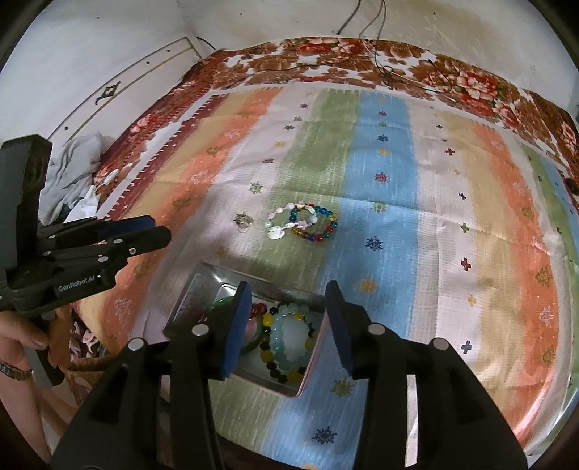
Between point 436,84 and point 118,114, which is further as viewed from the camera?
point 118,114

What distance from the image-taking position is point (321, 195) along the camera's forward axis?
1.055 feet

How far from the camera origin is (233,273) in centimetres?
21.2

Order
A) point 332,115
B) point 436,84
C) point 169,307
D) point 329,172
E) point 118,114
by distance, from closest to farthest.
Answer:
point 169,307 < point 329,172 < point 332,115 < point 436,84 < point 118,114

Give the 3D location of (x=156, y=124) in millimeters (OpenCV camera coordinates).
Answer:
(-451, -374, 588)

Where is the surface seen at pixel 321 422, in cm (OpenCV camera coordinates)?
(3.3, 19.2, 16.4)

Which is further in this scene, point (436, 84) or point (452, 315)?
point (436, 84)

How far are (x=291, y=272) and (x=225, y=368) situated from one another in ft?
0.693

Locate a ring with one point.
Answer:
[244,221]

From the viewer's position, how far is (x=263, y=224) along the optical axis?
1.023 ft

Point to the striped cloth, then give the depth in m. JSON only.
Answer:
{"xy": [452, 217], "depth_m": 0.265}

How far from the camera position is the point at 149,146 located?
0.517 metres

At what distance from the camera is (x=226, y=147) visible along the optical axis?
1.387 feet

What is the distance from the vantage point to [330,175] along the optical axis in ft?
1.109

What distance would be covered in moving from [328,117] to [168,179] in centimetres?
36.9

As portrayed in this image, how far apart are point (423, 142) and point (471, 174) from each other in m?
0.117

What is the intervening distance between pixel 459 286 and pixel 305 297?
20.1 cm

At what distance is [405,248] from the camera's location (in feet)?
0.844

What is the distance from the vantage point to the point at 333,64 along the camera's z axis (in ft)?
2.008
